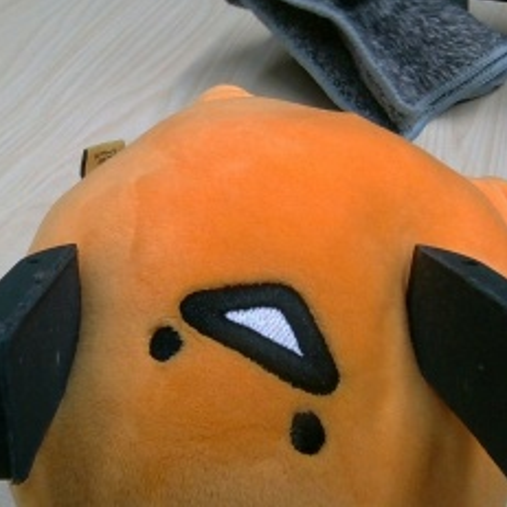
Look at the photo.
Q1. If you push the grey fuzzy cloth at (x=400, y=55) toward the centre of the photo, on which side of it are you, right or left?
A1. right

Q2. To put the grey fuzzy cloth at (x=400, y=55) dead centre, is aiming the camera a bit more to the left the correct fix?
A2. no

